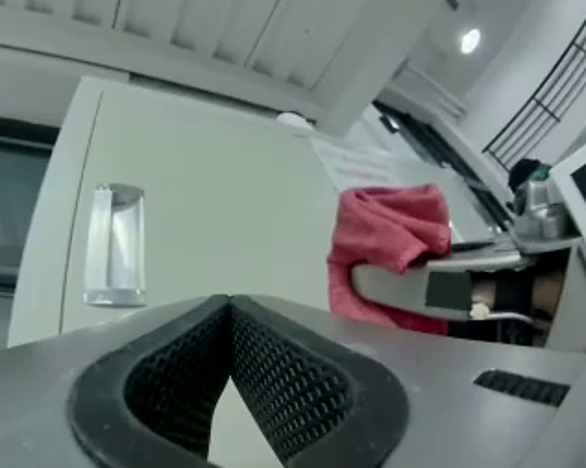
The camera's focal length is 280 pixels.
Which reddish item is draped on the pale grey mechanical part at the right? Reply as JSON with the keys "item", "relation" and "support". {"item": "red cloth", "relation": "on", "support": "pale grey mechanical part"}
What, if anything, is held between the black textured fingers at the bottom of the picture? nothing
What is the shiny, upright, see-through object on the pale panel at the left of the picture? a clear handle
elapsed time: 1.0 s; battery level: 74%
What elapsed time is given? The elapsed time is 1.0 s.
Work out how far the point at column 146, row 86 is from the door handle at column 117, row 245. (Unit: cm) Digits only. 112.7
